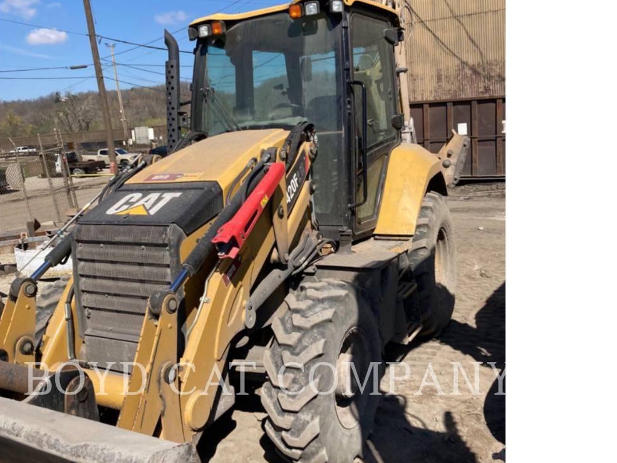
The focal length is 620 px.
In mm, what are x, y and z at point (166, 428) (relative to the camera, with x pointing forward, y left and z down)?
(3049, 694, 964)

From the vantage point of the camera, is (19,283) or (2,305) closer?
(19,283)

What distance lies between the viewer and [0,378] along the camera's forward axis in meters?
3.03

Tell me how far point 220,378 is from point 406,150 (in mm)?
3060

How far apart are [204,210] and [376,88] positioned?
226 centimetres

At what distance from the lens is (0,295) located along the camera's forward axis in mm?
7013

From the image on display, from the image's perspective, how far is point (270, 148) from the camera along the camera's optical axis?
13.3ft

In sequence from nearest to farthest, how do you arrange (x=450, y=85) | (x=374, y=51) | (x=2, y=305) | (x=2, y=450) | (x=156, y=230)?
(x=2, y=450)
(x=156, y=230)
(x=2, y=305)
(x=374, y=51)
(x=450, y=85)

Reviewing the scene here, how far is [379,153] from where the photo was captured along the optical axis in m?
5.29

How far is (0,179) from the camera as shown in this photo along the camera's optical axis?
2329cm

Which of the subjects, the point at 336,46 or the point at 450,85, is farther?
the point at 450,85

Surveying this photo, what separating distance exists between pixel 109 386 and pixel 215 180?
4.37ft

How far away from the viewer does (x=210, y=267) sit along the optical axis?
11.7 feet

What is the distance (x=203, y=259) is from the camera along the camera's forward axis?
131 inches

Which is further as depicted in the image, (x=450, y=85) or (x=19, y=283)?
(x=450, y=85)

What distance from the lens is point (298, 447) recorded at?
3518mm

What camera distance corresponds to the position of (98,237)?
361cm

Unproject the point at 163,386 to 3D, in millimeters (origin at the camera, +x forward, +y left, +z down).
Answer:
(3041, 709, 759)

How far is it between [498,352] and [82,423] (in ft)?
13.3

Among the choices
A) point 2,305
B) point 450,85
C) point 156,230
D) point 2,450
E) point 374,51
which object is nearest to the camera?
point 2,450

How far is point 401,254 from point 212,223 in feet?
6.37

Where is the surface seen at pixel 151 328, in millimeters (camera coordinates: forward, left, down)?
(3043, 772, 480)

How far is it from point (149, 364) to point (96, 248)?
97cm
